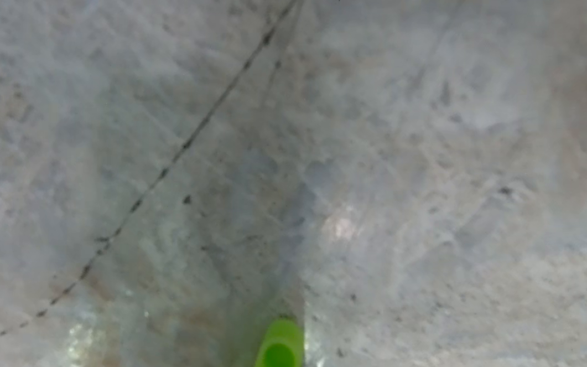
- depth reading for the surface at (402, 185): 3.0 inches
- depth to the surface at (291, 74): 2.4 inches
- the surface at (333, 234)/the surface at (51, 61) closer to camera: The surface at (51, 61)
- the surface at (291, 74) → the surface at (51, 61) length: 1.5 inches
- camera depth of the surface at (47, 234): 2.6 inches
